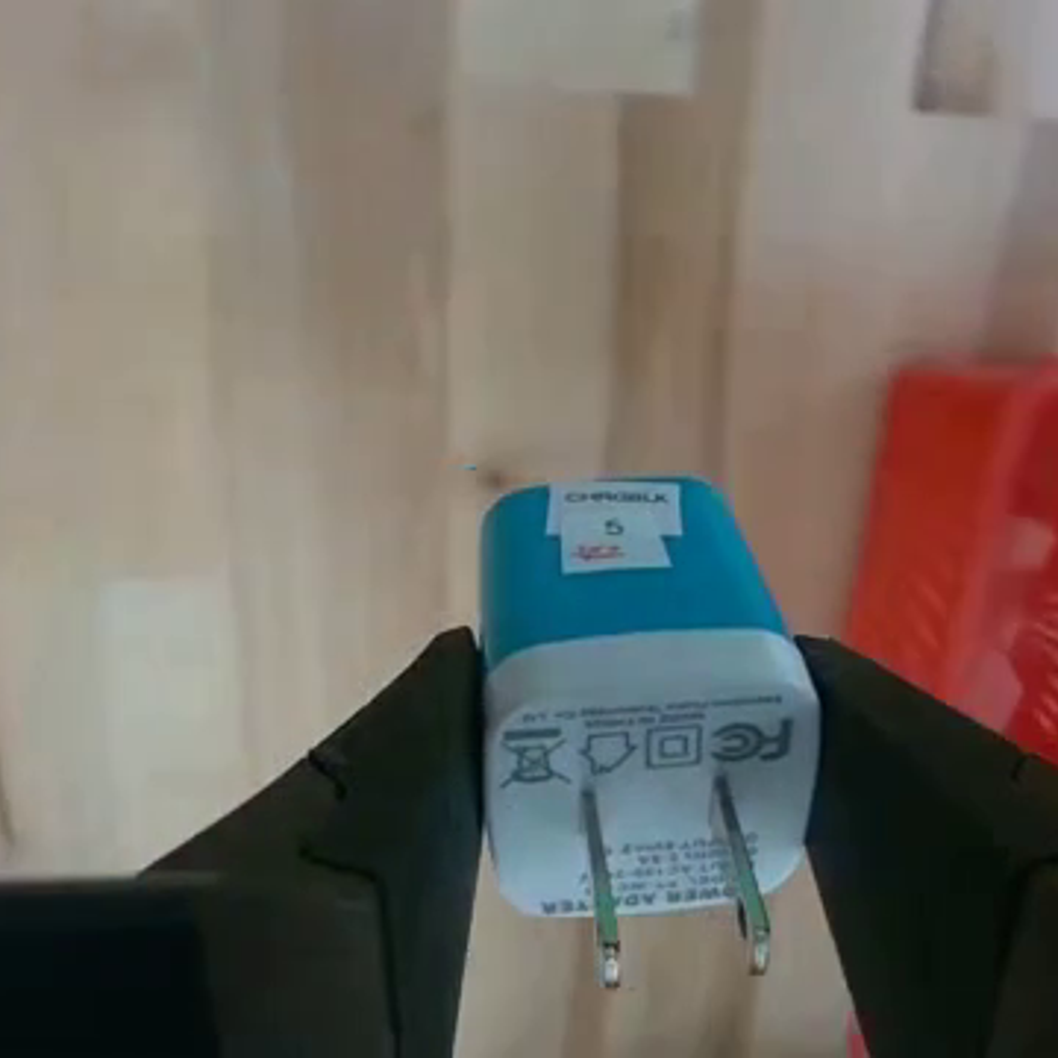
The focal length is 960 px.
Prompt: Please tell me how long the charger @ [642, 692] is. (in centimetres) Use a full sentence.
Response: End to end, the charger @ [642, 692] spans about 4.9 cm.

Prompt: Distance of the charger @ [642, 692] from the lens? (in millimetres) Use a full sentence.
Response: In this image, the depth of the charger @ [642, 692] is roughly 89 mm.

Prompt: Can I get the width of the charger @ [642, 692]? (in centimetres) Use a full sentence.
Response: Width-wise, the charger @ [642, 692] comes in at 3.2 cm.

